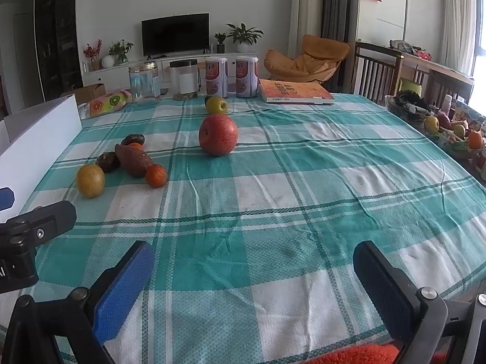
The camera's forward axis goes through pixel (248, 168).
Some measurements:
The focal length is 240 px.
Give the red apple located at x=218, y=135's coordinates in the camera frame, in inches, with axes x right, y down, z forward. -2.1, -2.4, 13.9
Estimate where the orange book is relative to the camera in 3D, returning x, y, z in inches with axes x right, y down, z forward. 2.5, -9.2, 25.1
